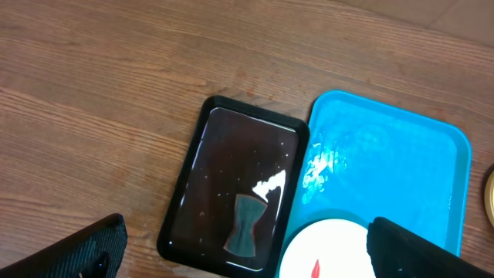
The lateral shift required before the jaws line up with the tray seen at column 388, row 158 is 0.258 meters right.
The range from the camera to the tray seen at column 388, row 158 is 0.458 meters.
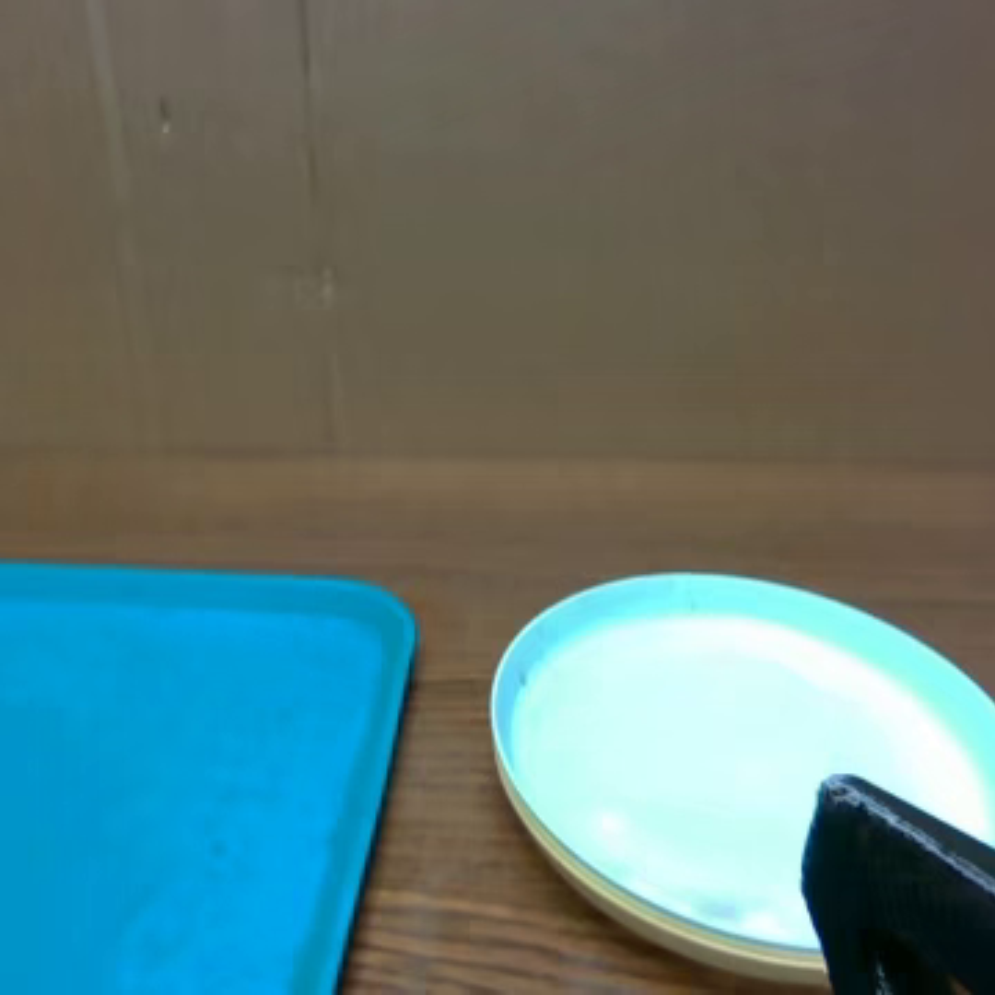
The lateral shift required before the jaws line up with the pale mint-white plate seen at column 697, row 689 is 0.135 meters right.
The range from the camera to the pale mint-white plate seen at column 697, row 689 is 0.376 meters.
